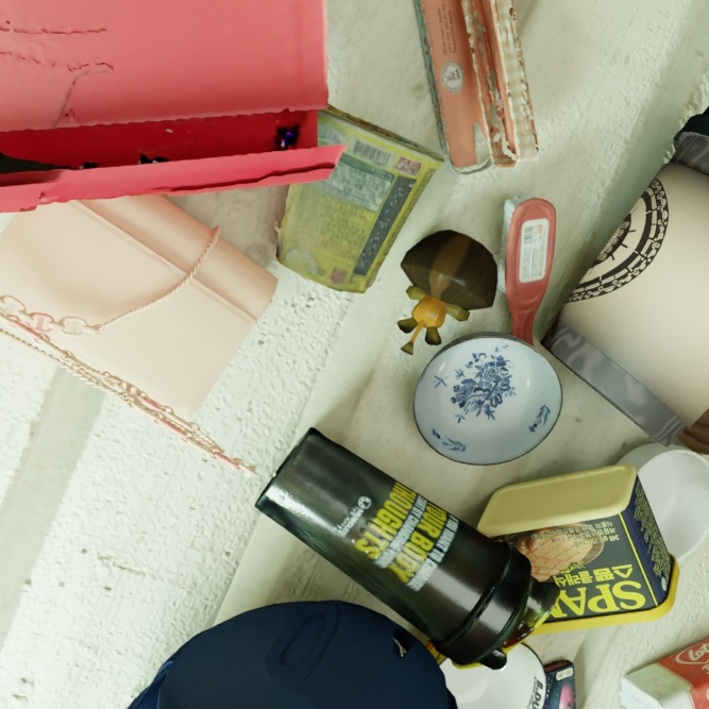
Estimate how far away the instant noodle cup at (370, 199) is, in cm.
66.3
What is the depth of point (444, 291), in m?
0.689
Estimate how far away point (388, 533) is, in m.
0.668
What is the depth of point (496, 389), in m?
0.731
